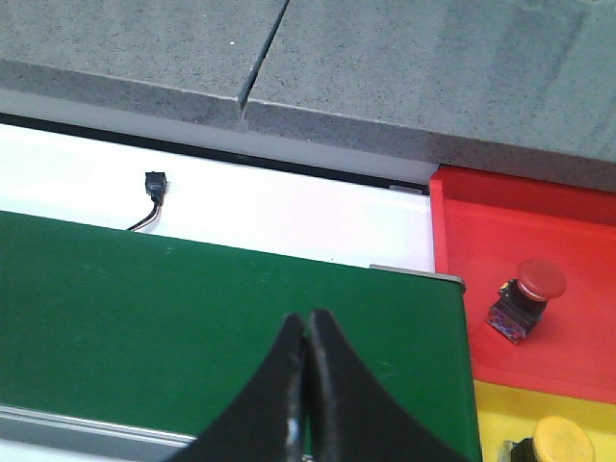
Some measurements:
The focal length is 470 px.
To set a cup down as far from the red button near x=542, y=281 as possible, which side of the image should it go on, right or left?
Left.
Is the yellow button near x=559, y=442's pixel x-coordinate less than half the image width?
No.
